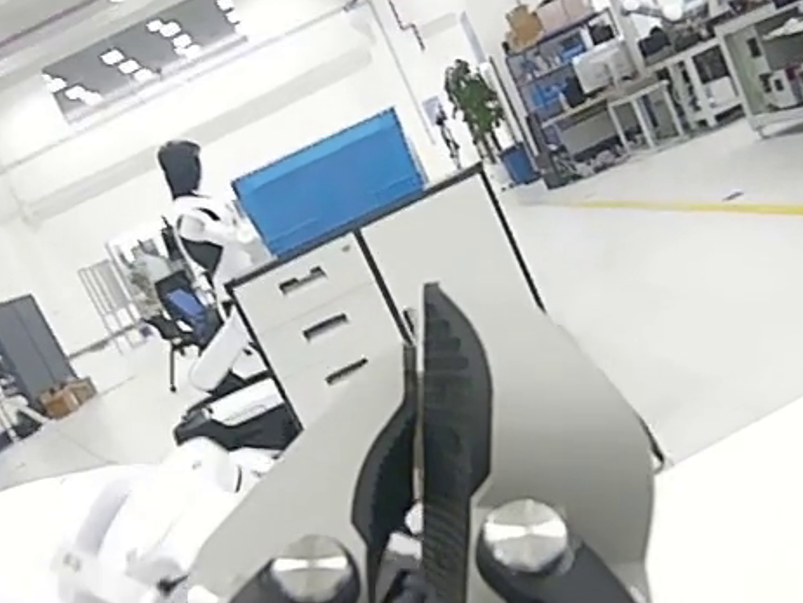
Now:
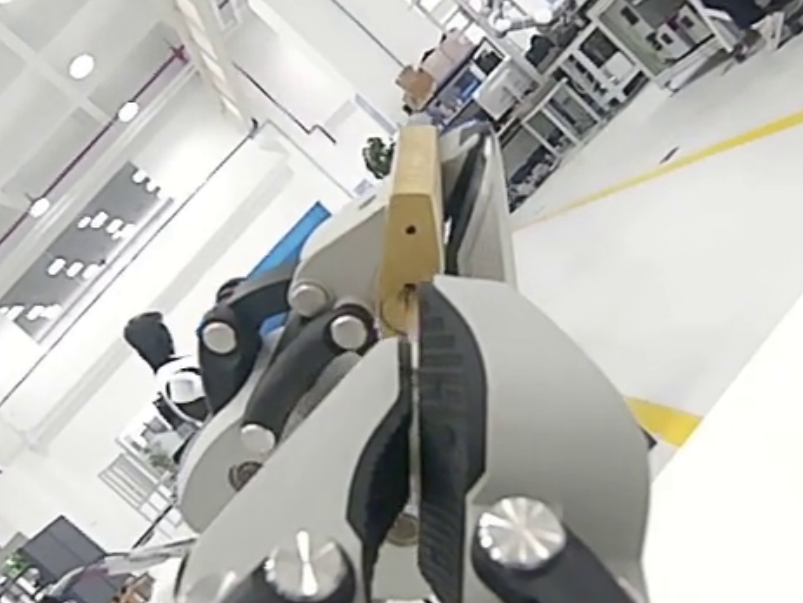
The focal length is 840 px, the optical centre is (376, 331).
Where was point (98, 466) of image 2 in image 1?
[80, 262]
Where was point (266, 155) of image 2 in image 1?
[354, 33]
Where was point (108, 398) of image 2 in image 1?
[114, 202]
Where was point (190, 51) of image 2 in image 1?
out of view
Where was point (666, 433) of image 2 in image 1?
hidden
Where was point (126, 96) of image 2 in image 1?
out of view
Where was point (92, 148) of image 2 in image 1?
out of view
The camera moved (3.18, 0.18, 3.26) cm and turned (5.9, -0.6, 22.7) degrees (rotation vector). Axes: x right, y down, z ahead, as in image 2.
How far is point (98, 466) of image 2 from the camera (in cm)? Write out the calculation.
Same point in image 1: (80, 262)
Lens distortion: small
With the camera's turn undone = (80, 262) rotated by (-5.9, 0.6, -22.7) degrees = (102, 464)
Parallax in x = 102 - 98 = 4 px, too small to triangulate
Estimated depth ≈ 677.1 cm
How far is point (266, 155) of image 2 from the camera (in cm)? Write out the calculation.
Same point in image 1: (354, 33)
Lens distortion: small
With the camera's turn undone = (354, 33) rotated by (-5.9, 0.6, -22.7) degrees = (270, 154)
Parallax in x = 270 - 266 = 4 px, too small to triangulate
Estimated depth ≈ 701.8 cm
